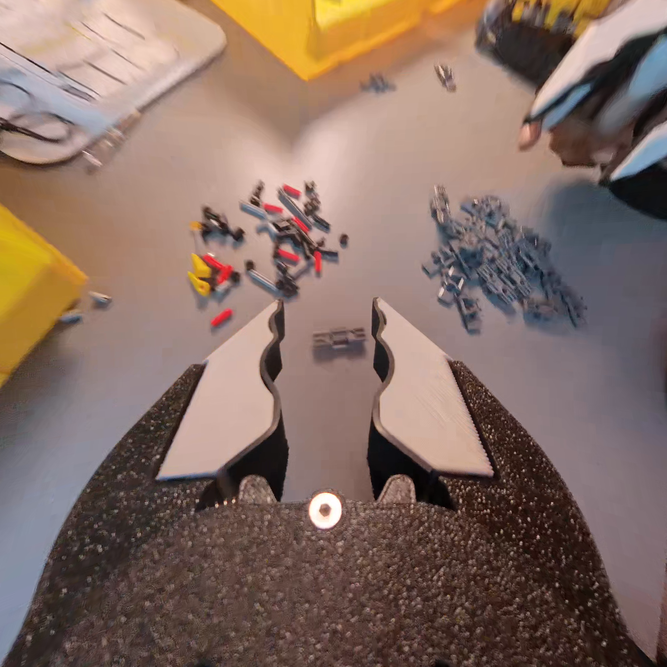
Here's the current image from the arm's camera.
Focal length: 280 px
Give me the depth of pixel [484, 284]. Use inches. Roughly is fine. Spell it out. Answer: nine inches
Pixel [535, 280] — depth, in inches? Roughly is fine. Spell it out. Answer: ten inches
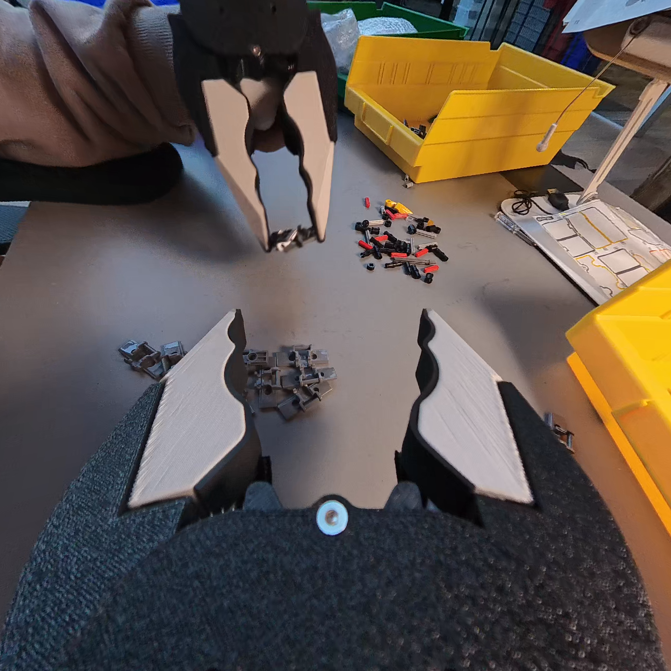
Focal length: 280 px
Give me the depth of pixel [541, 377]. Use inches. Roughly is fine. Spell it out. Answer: nine inches
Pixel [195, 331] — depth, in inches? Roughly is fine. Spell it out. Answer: eight inches
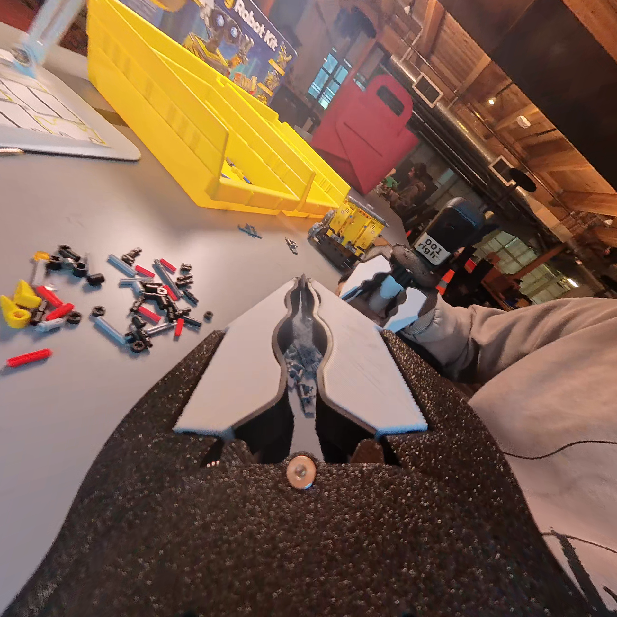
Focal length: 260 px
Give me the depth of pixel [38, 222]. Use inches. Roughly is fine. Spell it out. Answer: seven inches
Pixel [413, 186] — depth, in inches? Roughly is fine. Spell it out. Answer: one hundred eighty-eight inches
